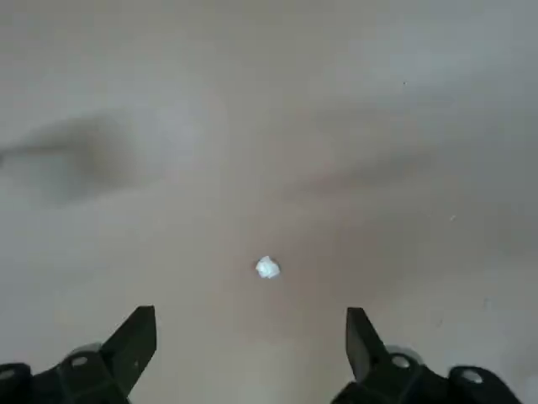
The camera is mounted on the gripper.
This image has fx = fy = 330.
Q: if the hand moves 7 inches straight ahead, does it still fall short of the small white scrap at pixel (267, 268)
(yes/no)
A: Yes
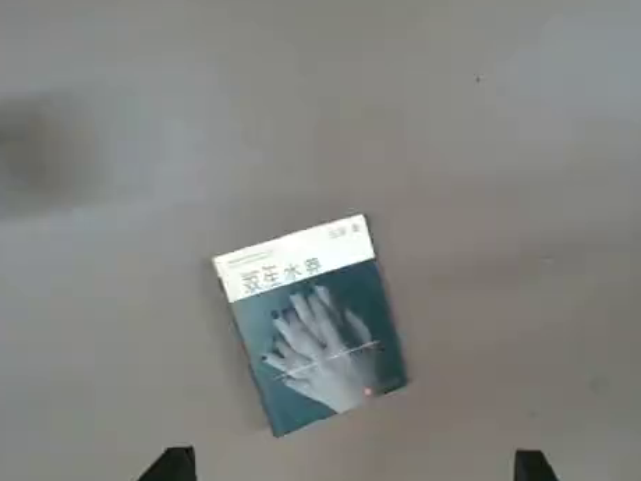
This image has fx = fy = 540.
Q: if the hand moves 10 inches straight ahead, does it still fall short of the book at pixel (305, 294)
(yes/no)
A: Yes
